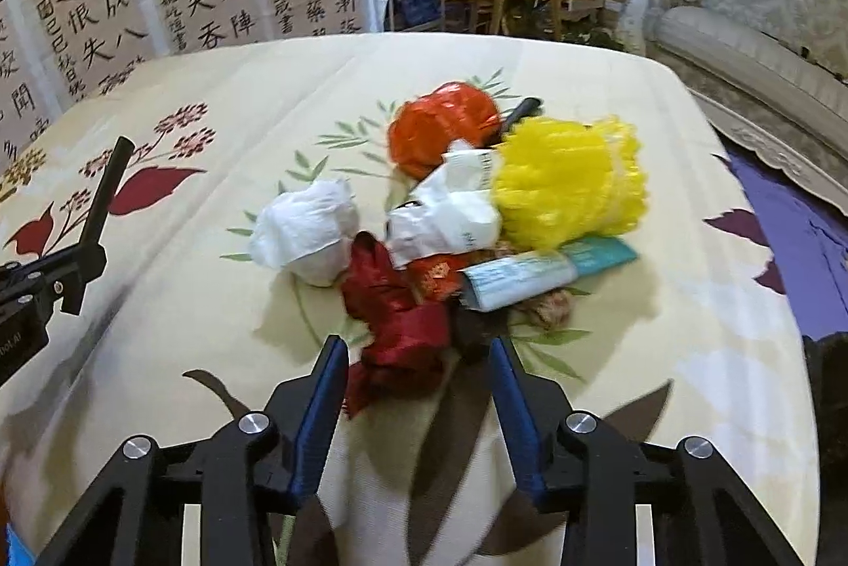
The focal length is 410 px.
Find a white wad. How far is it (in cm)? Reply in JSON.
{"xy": [307, 230], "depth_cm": 15.4}
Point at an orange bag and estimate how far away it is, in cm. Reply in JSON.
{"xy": [442, 129], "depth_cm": 19.2}
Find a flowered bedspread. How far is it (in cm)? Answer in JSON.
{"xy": [209, 283], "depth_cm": 18.0}
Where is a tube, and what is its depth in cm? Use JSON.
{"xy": [524, 273], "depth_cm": 13.9}
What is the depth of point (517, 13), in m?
1.245
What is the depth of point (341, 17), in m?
1.053
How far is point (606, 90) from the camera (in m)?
0.289
